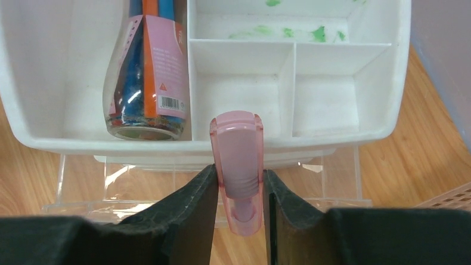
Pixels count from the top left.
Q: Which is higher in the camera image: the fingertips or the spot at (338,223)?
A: the fingertips
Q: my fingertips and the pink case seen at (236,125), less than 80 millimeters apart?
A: yes
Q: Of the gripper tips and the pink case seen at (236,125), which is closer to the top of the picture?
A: the pink case seen at (236,125)
